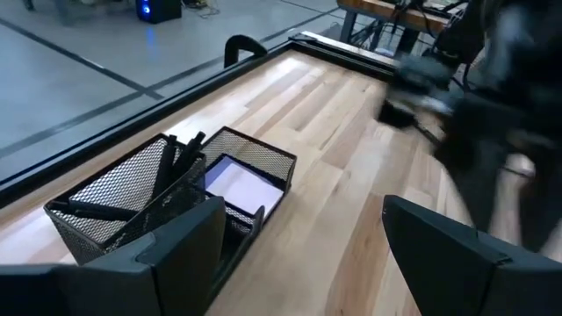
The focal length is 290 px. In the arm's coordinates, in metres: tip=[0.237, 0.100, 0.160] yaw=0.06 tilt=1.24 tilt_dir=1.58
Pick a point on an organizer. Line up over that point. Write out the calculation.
Organizer: pixel (119, 188)
Spot straight below the gripper: below the picture
Offset right in the picture ≈ -0.129 m
Offset up in the picture ≈ 0.090 m
Picture right, in the arm's axes = (cos(yaw), sin(yaw)) = (cos(0.06), sin(0.06)) = (0.998, 0.060)
Picture up, in the arm's axes = (-sin(yaw), cos(yaw)) = (-0.060, 0.998)
Move = offset right × picture right + offset up × picture up = -0.129 × (0.998, 0.060) + 0.090 × (-0.060, 0.998) = (-0.134, 0.082) m
Target = tip + move = (0.237, 0.100) + (-0.134, 0.082) = (0.103, 0.182) m
Length of the move = √((-0.134)² + 0.082²) = 0.157 m
Lined up before moving (within 0.02 m)? 0.157 ≥ 0.02, so no
